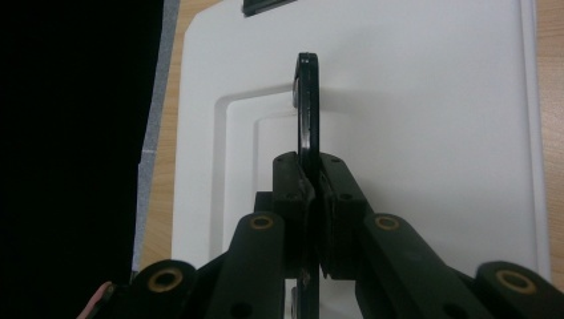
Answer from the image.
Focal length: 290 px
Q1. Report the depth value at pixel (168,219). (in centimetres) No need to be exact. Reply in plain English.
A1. From the lens, pixel (168,219) is about 41 cm away.

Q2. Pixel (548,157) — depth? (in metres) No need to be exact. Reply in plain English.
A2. Looking through the camera, pixel (548,157) is about 0.21 m away.

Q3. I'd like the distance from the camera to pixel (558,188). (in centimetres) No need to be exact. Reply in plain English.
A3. The distance from the camera to pixel (558,188) is 21 cm.

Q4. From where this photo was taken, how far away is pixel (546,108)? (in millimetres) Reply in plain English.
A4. Seen from the camera, pixel (546,108) lies at a depth of 212 mm.

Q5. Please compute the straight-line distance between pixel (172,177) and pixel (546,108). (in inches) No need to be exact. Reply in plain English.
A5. The straight-line distance between pixel (172,177) and pixel (546,108) is 16 in.

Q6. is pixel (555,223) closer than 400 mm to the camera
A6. Yep.

